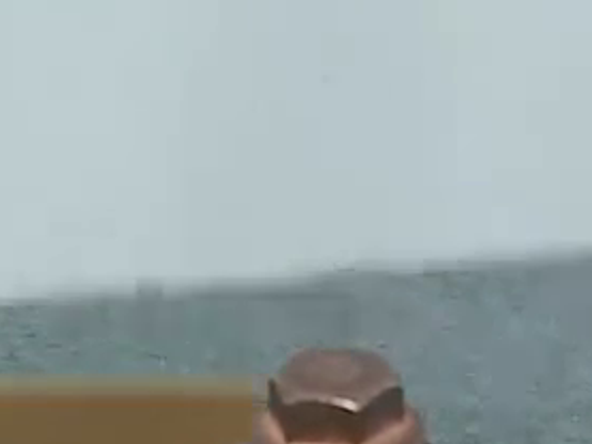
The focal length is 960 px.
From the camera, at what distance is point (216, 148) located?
484 millimetres

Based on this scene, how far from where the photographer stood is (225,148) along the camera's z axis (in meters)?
0.486

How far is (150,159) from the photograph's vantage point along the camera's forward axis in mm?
473

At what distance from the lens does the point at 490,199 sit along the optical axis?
562 millimetres

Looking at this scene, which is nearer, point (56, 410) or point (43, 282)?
point (56, 410)

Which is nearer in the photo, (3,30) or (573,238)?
(3,30)

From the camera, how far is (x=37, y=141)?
1.472ft

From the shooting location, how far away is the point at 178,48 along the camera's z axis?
0.453m

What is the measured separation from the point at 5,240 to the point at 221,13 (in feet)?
0.469

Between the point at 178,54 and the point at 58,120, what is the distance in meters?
0.060

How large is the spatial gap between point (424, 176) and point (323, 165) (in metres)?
0.062

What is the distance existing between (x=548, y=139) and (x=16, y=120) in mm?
291

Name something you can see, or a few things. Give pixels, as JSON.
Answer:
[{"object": "copper bolt", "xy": [336, 417]}]

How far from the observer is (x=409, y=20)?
0.489 metres

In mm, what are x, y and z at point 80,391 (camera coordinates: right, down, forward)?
(-75, 60, 347)

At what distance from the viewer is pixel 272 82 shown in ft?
1.568

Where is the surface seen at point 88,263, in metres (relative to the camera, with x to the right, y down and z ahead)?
(-0.100, 0.021, 0.488)
